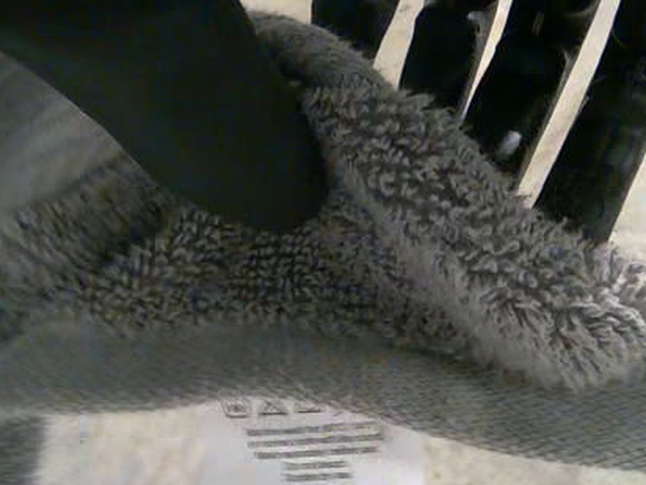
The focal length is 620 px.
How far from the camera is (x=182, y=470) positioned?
0.64 metres

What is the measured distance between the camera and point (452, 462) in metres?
0.57

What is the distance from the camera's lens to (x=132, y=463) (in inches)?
25.93

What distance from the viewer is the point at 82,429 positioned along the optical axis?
0.69 meters

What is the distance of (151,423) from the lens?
2.198 ft
